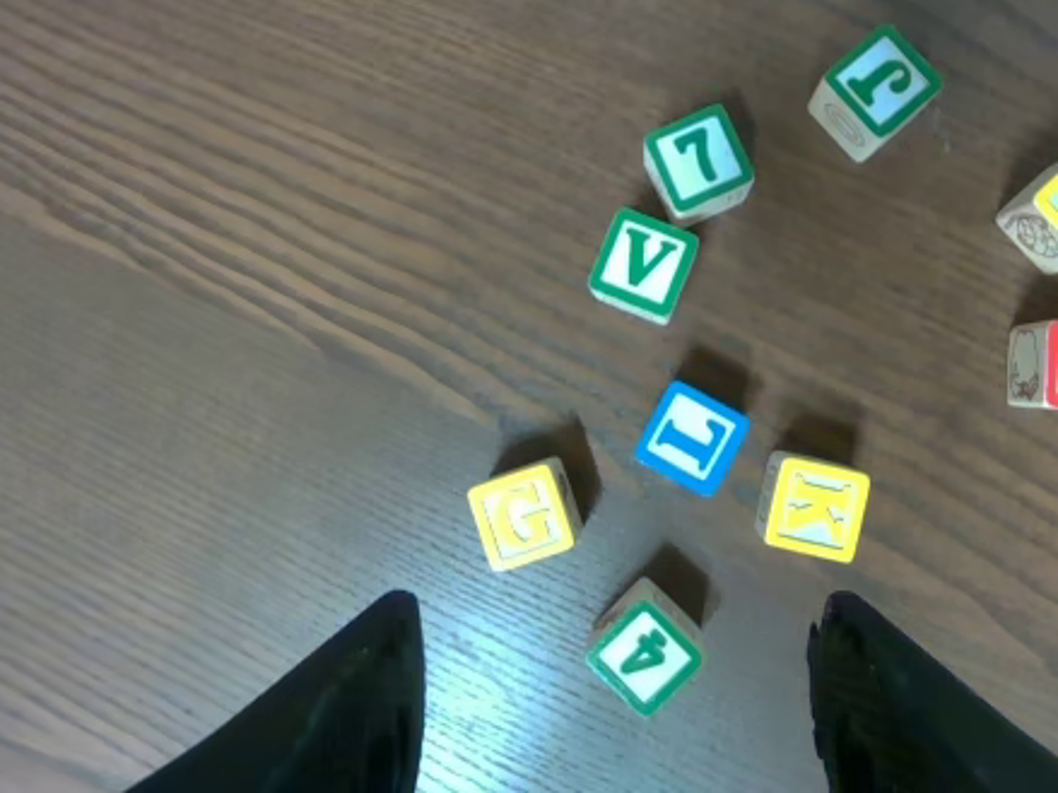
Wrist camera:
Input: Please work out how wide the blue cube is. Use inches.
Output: 1 inch
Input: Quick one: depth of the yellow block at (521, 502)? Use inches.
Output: 10 inches
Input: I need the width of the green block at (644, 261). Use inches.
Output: 1 inch
